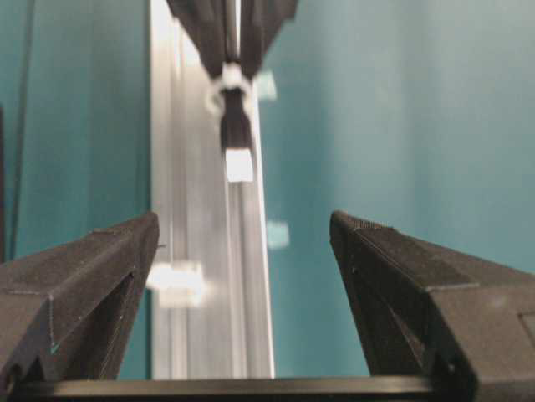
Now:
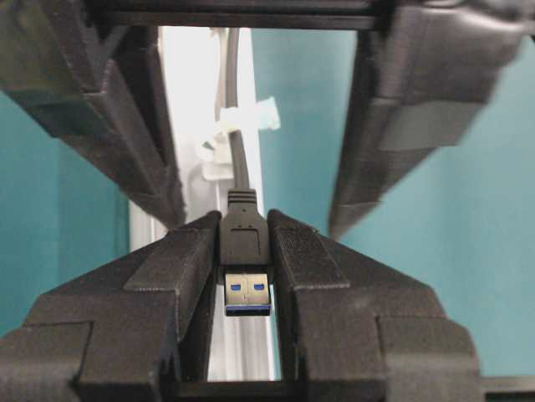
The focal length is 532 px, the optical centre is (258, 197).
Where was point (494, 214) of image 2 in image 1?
[457, 173]
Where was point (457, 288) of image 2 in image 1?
[425, 232]
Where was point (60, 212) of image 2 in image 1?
[89, 166]
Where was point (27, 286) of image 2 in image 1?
[59, 226]
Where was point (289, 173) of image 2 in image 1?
[284, 137]
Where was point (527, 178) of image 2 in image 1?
[485, 144]
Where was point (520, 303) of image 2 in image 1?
[478, 245]
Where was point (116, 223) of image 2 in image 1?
[137, 176]
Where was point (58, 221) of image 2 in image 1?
[88, 174]
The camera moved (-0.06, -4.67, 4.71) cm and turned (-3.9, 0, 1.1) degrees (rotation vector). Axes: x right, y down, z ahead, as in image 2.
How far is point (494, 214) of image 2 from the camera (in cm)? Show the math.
Same point in image 1: (457, 173)
Lens distortion: small
Without the rotation = (457, 173) rotated by (3.9, 0, -1.1) degrees = (457, 133)
Parallax in y = 133 − 214 = -81 px
Pixels from centre = 133 − 197 = -64 px
Depth = (focal length × move down − pixels from centre × move ahead) ÷ parallax = (532 × (-4.67) − (-64) × 4.71) ÷ (-81) = (-2484.44 − (-301.44)) ÷ (-81) = -2183 ÷ (-81) = 27.0 cm
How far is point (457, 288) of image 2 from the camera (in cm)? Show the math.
Same point in image 1: (425, 232)
Lens distortion: small
Without the rotation = (425, 232) rotated by (3.9, 0, -1.1) degrees = (425, 193)
Parallax in y = 193 − 288 = -95 px
Pixels from centre = 193 − 197 = -4 px
Depth = (focal length × move down − pixels from centre × move ahead) ÷ parallax = (532 × (-4.67) − (-4) × 4.71) ÷ (-95) = (-2484.44 − (-18.84)) ÷ (-95) = -2465.6 ÷ (-95) = 26.0 cm
